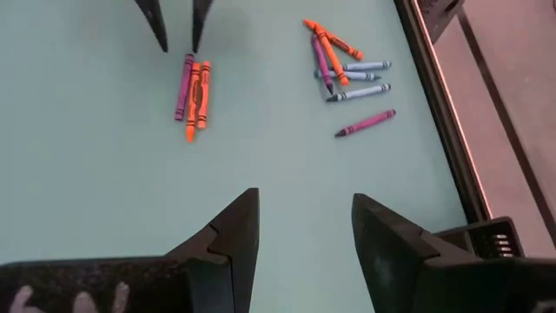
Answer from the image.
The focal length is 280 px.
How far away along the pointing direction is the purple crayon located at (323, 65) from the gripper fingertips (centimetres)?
Along where the gripper points, the separation between its tips and the purple crayon located at (323, 65) is 27.5 centimetres.
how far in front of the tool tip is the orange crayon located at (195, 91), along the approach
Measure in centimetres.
In the gripper's forward direction, the gap from the tips to the orange crayon located at (195, 91) measures 22.2 centimetres.
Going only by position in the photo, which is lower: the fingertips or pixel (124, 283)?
In the photo, pixel (124, 283) appears lower than the fingertips.
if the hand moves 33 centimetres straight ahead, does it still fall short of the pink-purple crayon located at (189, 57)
No.
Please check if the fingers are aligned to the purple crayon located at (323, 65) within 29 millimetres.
No.
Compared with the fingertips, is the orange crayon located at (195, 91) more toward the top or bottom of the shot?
The orange crayon located at (195, 91) is closer to the top edge than the fingertips.
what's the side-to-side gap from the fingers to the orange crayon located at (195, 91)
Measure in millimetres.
The lateral offset of the orange crayon located at (195, 91) from the gripper fingertips is 104 millimetres left.
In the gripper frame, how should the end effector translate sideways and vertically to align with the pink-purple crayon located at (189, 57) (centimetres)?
The alignment correction needed for the pink-purple crayon located at (189, 57) in the gripper's own frame is 11.4 centimetres left and 5.0 centimetres up.
